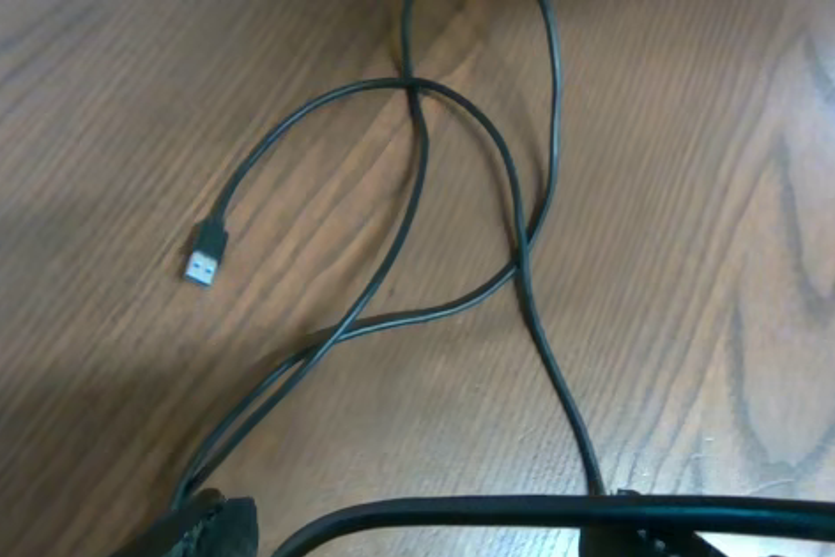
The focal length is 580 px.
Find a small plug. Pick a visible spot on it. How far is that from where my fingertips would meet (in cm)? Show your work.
Where the fingertips would meet: at (417, 522), depth ≈ 9.5 cm
Small plug: at (209, 248), depth ≈ 27.0 cm
Ahead = object depth − fingertip depth = 27.0 − 9.5 = 17.5 cm
Right of the fingertips ≈ -10.0 cm
Down from the fingertips ≈ -6.7 cm
Straight-line distance = √(ahead² + right² + down²) = √(17.5² + (-10.0)² + (-6.7)²) = 21.2 cm
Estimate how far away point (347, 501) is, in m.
0.250
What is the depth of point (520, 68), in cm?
32.8
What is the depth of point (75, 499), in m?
0.239
